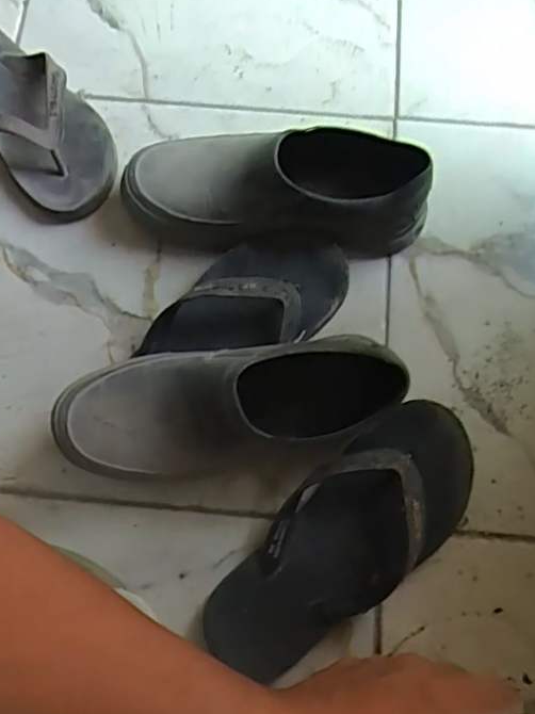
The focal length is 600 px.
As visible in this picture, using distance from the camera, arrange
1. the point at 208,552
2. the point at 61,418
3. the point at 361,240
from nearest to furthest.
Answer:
the point at 61,418
the point at 208,552
the point at 361,240

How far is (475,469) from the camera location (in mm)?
517

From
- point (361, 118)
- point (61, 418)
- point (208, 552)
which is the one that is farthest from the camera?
point (361, 118)

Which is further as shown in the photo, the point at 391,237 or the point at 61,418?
the point at 391,237

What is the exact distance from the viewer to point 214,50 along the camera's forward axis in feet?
1.995

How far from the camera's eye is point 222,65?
0.617 meters

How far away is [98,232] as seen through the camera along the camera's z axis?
0.568 meters

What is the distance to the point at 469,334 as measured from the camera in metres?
0.556

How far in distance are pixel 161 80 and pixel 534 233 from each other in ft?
1.294

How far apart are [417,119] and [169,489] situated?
1.438ft

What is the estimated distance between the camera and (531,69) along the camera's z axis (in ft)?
2.090

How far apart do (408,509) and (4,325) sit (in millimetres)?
388

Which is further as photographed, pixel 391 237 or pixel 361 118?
pixel 361 118

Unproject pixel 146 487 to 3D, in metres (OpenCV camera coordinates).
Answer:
(-0.103, 0.112, 0.508)

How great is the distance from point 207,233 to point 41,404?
211 millimetres

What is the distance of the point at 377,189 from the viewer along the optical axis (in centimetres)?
51.1

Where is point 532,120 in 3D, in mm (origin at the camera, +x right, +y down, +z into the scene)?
(263, -235, 623)

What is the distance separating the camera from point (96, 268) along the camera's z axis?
1.836 feet

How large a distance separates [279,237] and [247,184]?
56 millimetres

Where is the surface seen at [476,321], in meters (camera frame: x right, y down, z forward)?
(0.190, -0.032, 0.559)

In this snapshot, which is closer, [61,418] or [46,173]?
[61,418]

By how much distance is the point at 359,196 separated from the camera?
1.670 feet

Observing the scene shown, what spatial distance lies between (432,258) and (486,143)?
143 mm
